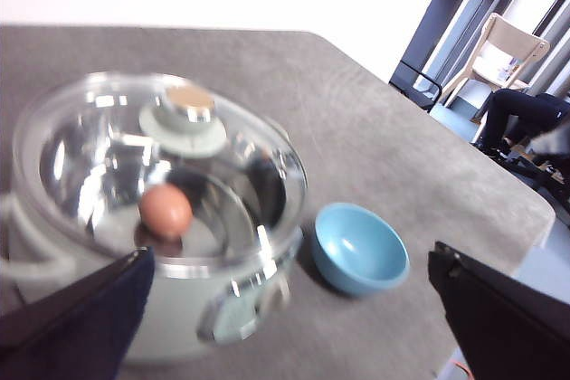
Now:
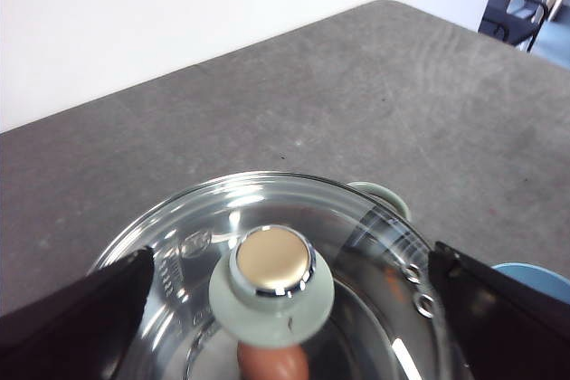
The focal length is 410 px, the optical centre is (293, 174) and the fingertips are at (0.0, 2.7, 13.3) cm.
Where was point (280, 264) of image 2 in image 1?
[194, 102]
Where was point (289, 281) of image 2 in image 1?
[197, 108]
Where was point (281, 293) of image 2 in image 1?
[191, 119]
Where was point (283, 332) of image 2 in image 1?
[186, 146]
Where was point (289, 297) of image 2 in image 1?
[196, 121]
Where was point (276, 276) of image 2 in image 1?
[190, 105]
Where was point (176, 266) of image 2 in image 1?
[115, 113]
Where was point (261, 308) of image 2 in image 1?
[175, 126]
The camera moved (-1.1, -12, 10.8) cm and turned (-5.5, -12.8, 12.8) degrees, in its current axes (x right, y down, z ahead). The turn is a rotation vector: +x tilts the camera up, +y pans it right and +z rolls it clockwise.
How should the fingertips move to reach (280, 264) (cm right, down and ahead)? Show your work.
In image 1: (194, 102)
Lens distortion: small
Corrected for the turn = (194, 102) rotated by (5.5, 12.8, -12.8) degrees = (268, 77)
Disparity in y = 77 - 264 = -187 px
Pixels from centre = 77 - 174 = -97 px
Depth = (focal length * move down - pixels from centre * move ahead) / disparity = (410 * (-12) - (-97) * 10.8) / (-187) = (-4920 - (-1047.6)) / (-187) = -3872.4 / (-187) = 20.7 cm
Right of the camera = (x - centre x) * depth / focal length = (280 - 293) * 20.7 / 410 = -0.7 cm
Down from the camera = (y - centre y) * depth / focal length = (264 - 174) * 20.7 / 410 = 4.5 cm
From the fingertips = (right, down, depth) - fingertips = (-0.7, 4.5, 20.7) - (0.0, 2.7, 13.3) = (-0.7, 1.8, 7.4) cm
Between the fingers? no
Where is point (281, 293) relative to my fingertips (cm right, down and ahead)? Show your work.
In image 1: (191, 119)
Lens distortion: small
Corrected for the turn = (191, 119) rotated by (5.5, 12.8, -12.8) degrees = (269, 95)
Disparity in y = 95 - 293 = -198 px
Pixels from centre = 95 - 174 = -79 px
Depth = (focal length * move down - pixels from centre * move ahead) / disparity = (410 * (-12) - (-79) * 10.8) / (-198) = (-4920 - (-853.2)) / (-198) = -4066.8 / (-198) = 20.5 cm
Right of the camera = (x - centre x) * depth / focal length = (281 - 293) * 20.5 / 410 = -0.6 cm
Down from the camera = (y - centre y) * depth / focal length = (293 - 174) * 20.5 / 410 = 6.0 cm
From the fingertips = (right, down, depth) - fingertips = (-0.6, 6.0, 20.5) - (0.0, 2.7, 13.3) = (-0.6, 3.3, 7.2) cm
Between the fingers? no
